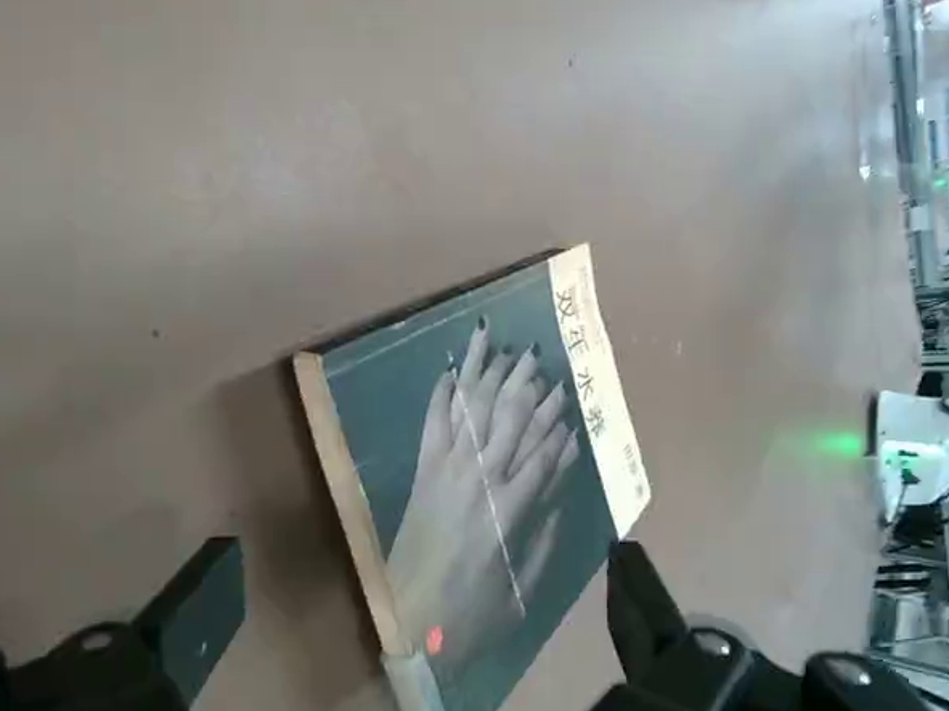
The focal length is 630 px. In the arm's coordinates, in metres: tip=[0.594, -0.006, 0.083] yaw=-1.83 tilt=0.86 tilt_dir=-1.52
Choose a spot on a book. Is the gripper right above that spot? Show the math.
Book: at (476, 467)
Spot straight below the gripper: (257, 511)
Offset right in the image: about 0.083 m
Offset up in the image: about 0.013 m
Image right, in the arm's axes = (cos(yaw), sin(yaw)) = (cos(-1.83), sin(-1.83)) = (-0.256, -0.967)
Image up, in the arm's axes = (-sin(yaw), cos(yaw)) = (0.967, -0.256)
Move = offset right * image right + offset up * image up = 0.083 * (-0.256, -0.967) + 0.013 * (0.967, -0.256) = (-0.009, -0.084) m
New position = tip + move = (0.594, -0.006) + (-0.009, -0.084) = (0.585, -0.090) m
Distance to move = sqrt((-0.009)^2 + (-0.084)^2) = 0.084 m
Lined up (within 0.02 m)? 0.084 >= 0.02, so no
